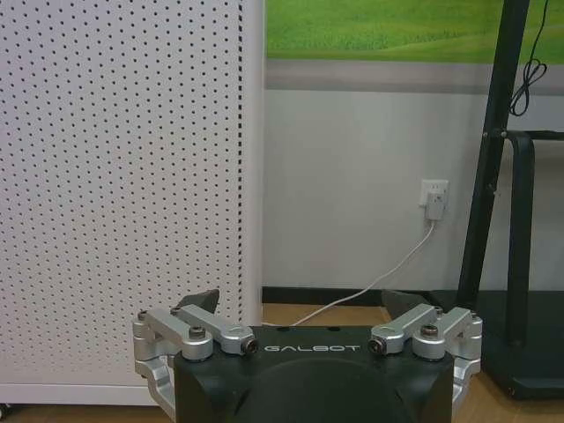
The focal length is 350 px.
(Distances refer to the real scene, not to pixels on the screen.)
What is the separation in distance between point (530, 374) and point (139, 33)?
98.4 cm

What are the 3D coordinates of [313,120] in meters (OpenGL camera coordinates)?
(0.088, 0.289, -1.046)

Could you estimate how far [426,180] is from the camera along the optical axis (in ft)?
3.56

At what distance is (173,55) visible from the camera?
0.51 m

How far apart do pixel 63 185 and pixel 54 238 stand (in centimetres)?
9.5

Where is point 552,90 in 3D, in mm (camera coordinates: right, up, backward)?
(793, 372, -1019)

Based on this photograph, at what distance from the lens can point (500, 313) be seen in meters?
0.98

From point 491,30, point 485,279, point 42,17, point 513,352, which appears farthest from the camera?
point 485,279

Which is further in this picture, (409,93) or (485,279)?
(485,279)

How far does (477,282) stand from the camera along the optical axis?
1014mm

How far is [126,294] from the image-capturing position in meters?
0.60

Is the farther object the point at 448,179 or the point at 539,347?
the point at 448,179

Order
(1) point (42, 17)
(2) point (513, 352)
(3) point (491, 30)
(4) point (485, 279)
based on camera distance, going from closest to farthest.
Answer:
1. (1) point (42, 17)
2. (2) point (513, 352)
3. (3) point (491, 30)
4. (4) point (485, 279)

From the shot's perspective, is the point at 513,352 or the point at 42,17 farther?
the point at 513,352

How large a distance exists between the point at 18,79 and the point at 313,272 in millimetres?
908

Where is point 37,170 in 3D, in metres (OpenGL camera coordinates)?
(-0.398, 0.073, -0.552)

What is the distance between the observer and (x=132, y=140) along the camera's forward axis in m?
0.54

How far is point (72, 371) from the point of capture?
0.64 meters

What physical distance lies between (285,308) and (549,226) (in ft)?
2.94

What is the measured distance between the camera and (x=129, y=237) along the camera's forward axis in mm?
578

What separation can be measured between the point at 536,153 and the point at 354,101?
585 millimetres

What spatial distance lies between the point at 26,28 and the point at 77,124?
148 millimetres

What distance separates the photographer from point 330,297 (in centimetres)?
117.3
